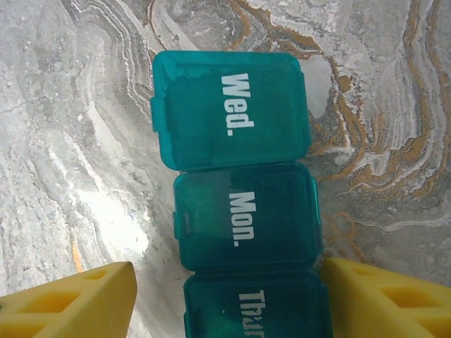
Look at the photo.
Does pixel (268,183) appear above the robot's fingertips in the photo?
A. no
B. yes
B
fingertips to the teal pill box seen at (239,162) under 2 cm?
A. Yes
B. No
B
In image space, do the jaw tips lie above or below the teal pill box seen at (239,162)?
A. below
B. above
A
